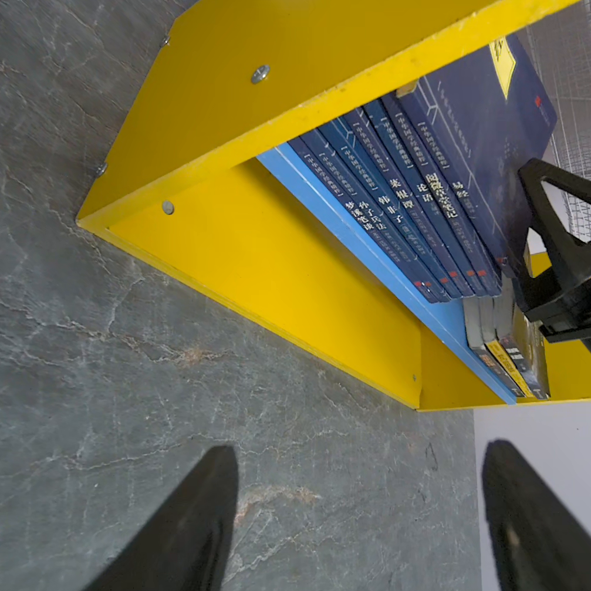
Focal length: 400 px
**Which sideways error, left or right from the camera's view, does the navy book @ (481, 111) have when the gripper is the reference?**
right

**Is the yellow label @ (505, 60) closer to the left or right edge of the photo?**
right

